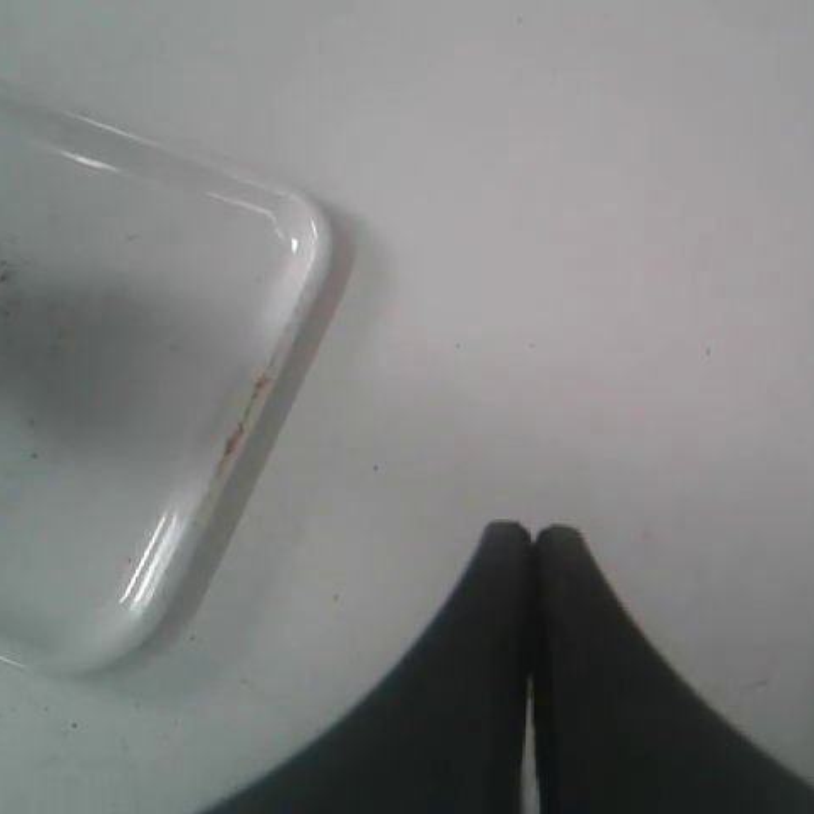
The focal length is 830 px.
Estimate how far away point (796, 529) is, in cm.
32.5
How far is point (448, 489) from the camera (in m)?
0.313
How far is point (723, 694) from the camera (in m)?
0.300
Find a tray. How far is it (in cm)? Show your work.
Location: (156, 272)
Edges: (161, 146), (161, 618)
Apparent span = 618 - 146 = 472 px
Actual span ≈ 18.4 cm
Distance from the camera = focal length * actual span / apparent span = 830 * 18.4 / 472 = 32.4 cm
